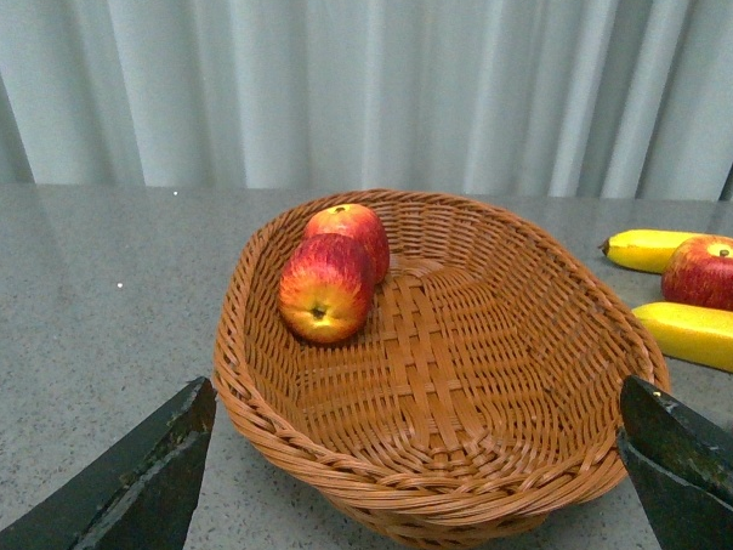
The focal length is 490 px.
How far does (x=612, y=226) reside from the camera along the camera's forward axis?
58.2cm

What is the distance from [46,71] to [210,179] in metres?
0.234

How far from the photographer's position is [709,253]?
0.382 meters

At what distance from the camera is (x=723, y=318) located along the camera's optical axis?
34.4cm

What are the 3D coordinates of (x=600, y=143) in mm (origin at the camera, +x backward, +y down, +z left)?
(-669, -181, -323)

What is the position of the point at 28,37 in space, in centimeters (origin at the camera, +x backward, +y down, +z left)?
(-59.0, -29.0, 41.2)

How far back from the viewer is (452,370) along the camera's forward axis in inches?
12.66

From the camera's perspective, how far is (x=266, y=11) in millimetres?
584

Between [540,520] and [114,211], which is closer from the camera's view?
[540,520]

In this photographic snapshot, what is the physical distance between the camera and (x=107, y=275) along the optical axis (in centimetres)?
45.1

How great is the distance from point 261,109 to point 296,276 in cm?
39.6

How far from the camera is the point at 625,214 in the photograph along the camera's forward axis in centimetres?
61.8

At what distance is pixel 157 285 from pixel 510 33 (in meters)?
0.495

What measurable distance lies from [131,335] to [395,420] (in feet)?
0.720

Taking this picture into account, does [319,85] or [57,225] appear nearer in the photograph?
[57,225]

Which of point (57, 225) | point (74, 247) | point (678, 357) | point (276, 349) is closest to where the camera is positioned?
point (276, 349)

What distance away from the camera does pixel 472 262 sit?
432 mm

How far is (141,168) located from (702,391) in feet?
2.260

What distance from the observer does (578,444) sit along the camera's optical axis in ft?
0.816

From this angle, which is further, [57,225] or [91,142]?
[91,142]

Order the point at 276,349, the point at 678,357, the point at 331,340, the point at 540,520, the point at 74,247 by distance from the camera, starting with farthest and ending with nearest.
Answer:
the point at 74,247 → the point at 678,357 → the point at 331,340 → the point at 276,349 → the point at 540,520

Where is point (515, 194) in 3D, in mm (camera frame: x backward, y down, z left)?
(-680, -112, -208)

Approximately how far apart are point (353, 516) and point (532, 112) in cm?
58.7
